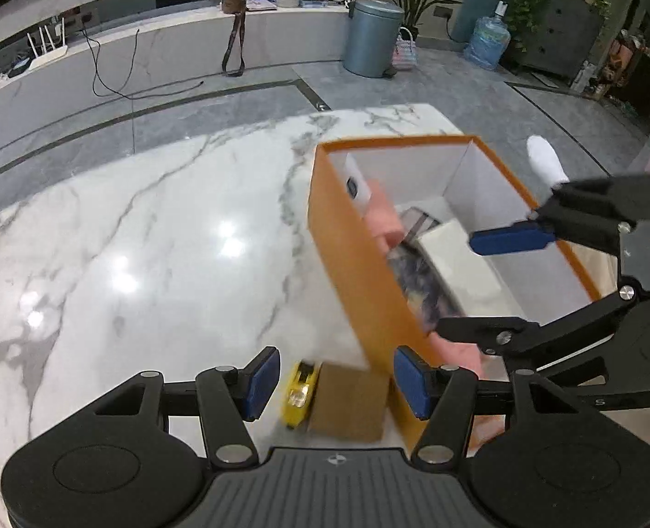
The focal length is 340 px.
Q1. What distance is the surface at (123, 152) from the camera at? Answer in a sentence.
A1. It's 102.5 centimetres away.

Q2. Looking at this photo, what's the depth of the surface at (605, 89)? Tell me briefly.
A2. 247.2 centimetres, roughly.

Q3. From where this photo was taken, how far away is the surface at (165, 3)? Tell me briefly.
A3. 117.0 centimetres, roughly.

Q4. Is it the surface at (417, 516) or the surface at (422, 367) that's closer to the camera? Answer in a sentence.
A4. I'd say the surface at (417, 516).

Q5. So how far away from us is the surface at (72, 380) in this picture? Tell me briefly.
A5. Depth: 25.7 centimetres.

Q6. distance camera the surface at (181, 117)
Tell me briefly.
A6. About 116.6 centimetres.

